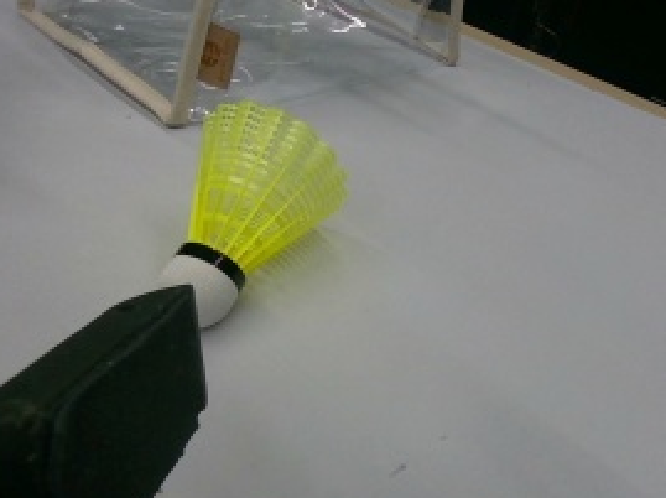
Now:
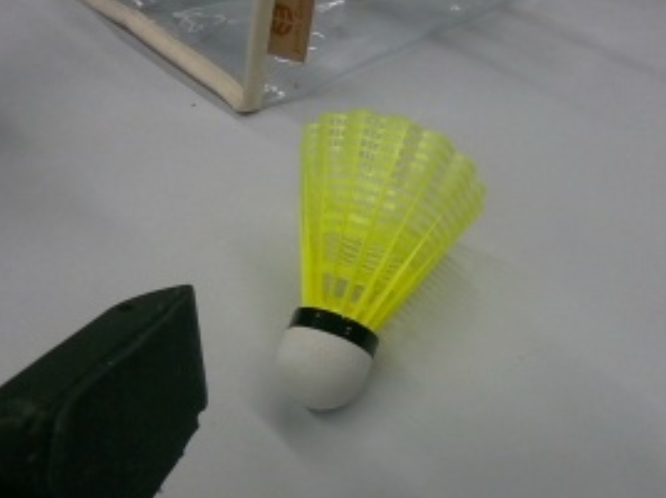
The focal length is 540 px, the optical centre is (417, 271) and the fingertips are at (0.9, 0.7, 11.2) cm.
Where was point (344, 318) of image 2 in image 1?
[216, 251]
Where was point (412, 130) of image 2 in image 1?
[285, 118]
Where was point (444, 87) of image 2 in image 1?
[346, 123]
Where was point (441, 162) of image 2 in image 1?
[307, 145]
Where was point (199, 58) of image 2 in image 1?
[138, 81]
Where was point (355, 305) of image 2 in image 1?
[227, 243]
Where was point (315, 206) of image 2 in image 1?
[205, 171]
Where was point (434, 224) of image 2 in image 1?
[298, 191]
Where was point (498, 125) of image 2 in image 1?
[387, 153]
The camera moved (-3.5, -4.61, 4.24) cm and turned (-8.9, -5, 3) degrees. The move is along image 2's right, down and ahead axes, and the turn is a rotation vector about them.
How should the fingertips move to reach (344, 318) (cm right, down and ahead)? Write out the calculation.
Same point in image 1: (216, 251)
Lens distortion: small
With the camera's turn undone = (216, 251) rotated by (8.9, 5, -3) degrees = (262, 177)
Parallax in y = 177 - 318 = -141 px
Pixels from centre = 177 - 271 = -94 px
Depth = (focal length · move down - pixels from centre · move ahead) / parallax = (540 · (-4.61) - (-94) · 4.24) / (-141) = (-2489.4 - (-398.56)) / (-141) = -2090.84 / (-141) = 14.8 cm
Right of the camera = (x - centre x) · depth / focal length = (344 - 417) · 14.8 / 540 = -2.0 cm
Down from the camera = (y - centre y) · depth / focal length = (318 - 271) · 14.8 / 540 = 1.3 cm
From the fingertips = (right, down, depth) - fingertips = (-2.0, 1.3, 14.8) - (0.9, 0.7, 11.2) = (-2.9, 0.6, 3.6) cm
Between the fingers? no
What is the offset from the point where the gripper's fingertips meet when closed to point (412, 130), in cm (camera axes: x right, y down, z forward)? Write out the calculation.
Same point in image 1: (285, 118)
Lens distortion: small
With the camera's turn undone = (285, 118) rotated by (8.9, 5, -3) degrees = (318, 33)
Parallax in y = 33 - 130 = -97 px
Pixels from centre = 33 - 271 = -238 px
Depth = (focal length · move down - pixels from centre · move ahead) / parallax = (540 · (-4.61) - (-238) · 4.24) / (-97) = (-2489.4 - (-1009.12)) / (-97) = -1480.28 / (-97) = 15.3 cm
Right of the camera = (x - centre x) · depth / focal length = (412 - 417) · 15.3 / 540 = -0.1 cm
Down from the camera = (y - centre y) · depth / focal length = (130 - 271) · 15.3 / 540 = -4.0 cm
From the fingertips = (right, down, depth) - fingertips = (-0.1, -4.0, 15.3) - (0.9, 0.7, 11.2) = (-1.0, -4.7, 4.1) cm
Between the fingers? no
